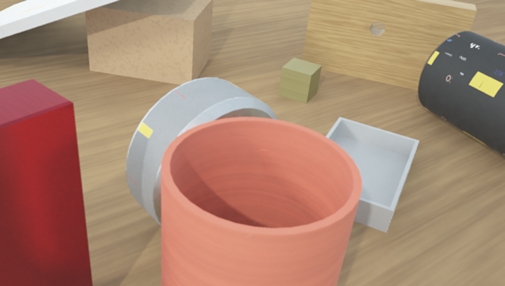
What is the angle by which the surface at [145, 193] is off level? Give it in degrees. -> 87
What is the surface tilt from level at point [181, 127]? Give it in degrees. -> 35
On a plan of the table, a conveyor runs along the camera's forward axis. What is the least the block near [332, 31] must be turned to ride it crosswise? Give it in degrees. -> 18
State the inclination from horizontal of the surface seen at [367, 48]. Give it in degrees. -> 90
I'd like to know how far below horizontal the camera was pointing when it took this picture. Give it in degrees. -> 32
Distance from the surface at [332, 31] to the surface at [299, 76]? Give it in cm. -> 8
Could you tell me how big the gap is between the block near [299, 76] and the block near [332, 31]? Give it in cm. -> 5
